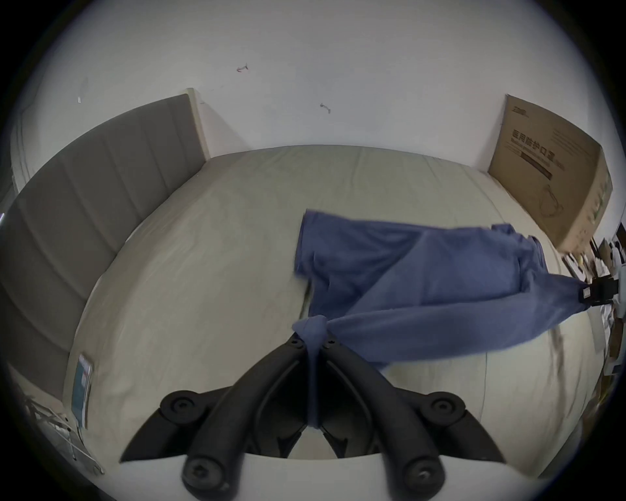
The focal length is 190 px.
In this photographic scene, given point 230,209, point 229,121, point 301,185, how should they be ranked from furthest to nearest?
point 229,121 > point 301,185 > point 230,209

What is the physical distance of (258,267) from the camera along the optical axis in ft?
0.887

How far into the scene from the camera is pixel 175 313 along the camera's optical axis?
0.705 feet

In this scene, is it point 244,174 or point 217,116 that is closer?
point 244,174

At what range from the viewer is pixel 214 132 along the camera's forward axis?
26.79 inches

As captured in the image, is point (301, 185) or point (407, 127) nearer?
point (301, 185)

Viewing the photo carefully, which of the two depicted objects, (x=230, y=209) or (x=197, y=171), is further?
(x=197, y=171)

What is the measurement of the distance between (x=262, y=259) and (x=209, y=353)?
157 mm

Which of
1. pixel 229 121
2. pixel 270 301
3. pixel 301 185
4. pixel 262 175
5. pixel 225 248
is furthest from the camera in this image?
pixel 229 121

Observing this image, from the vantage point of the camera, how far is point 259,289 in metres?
0.245

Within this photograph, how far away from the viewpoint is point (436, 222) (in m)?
0.331

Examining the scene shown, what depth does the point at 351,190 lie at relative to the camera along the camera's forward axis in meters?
0.416

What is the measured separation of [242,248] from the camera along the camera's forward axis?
30.0 cm

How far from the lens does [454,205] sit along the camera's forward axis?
38.1 cm

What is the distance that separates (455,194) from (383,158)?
287 millimetres

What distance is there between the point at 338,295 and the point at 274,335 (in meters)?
0.089

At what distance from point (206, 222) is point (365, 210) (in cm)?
34.2

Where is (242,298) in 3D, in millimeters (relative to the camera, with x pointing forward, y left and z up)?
(234, 96, -64)

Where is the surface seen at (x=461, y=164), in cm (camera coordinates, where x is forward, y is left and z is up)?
(65.8, -73.4, 43.2)

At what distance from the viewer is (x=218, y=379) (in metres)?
0.159

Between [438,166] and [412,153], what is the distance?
13.9cm

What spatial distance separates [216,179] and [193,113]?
1.414 ft

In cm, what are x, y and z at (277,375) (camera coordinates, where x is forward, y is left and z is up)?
(6.6, 1.5, -5.2)
